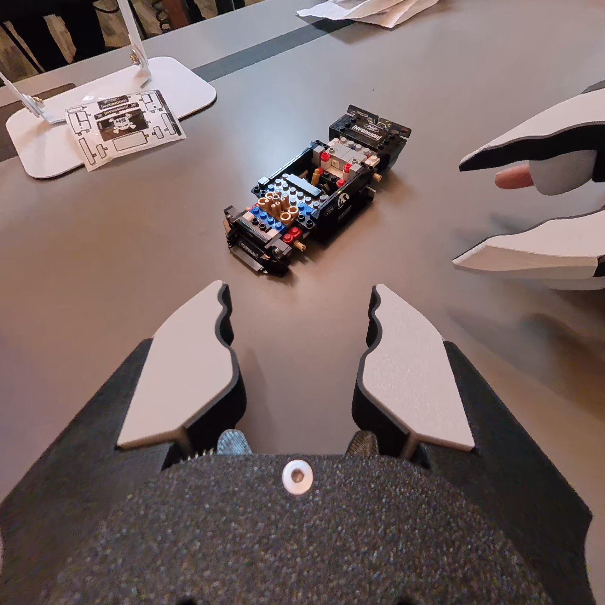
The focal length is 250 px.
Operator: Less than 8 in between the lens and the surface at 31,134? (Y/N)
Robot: N
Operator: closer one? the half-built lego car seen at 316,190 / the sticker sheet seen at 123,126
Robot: half-built lego car
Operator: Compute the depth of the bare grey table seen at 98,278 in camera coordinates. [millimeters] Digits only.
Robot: 202
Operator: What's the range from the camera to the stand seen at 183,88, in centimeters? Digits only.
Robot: 31.9
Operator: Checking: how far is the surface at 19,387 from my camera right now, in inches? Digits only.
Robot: 6.5
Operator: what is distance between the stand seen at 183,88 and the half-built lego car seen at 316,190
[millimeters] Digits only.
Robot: 276
